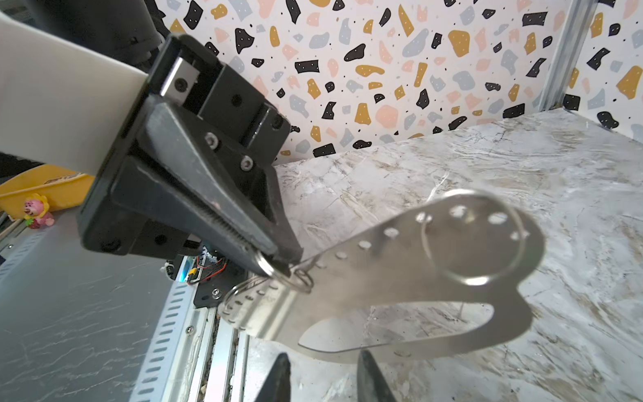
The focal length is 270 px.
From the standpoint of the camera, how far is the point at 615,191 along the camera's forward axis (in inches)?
16.63

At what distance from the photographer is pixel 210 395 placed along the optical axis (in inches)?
11.45

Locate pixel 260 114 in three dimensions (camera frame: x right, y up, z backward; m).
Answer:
(-0.034, 0.044, -0.152)

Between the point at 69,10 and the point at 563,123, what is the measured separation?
2.616ft

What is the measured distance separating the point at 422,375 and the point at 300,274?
0.250 meters

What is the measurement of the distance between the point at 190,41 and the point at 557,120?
29.89 inches

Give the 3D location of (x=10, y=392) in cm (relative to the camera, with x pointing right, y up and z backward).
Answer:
(-37.2, -21.5, -32.6)

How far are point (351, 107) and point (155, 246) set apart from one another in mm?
598

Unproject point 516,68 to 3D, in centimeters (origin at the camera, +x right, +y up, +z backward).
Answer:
(46.1, 29.1, -65.3)

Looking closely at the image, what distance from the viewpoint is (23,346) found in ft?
1.225

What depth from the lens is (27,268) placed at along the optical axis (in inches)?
19.68

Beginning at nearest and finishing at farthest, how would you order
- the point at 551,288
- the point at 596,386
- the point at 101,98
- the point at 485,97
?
the point at 101,98 < the point at 596,386 < the point at 551,288 < the point at 485,97

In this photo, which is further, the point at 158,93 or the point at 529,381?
the point at 529,381

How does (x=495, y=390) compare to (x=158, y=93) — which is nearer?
(x=158, y=93)

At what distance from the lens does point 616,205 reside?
1.316ft

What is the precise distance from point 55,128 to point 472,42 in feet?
2.417

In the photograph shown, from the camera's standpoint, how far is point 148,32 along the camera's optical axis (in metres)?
0.167

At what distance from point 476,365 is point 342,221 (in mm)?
261

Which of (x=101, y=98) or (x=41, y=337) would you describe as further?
(x=41, y=337)

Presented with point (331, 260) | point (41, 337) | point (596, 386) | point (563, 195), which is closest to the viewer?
point (331, 260)

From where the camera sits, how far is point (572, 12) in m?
0.589

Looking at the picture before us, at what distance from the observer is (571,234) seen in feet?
1.224

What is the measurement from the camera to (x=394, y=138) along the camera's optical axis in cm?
72.3
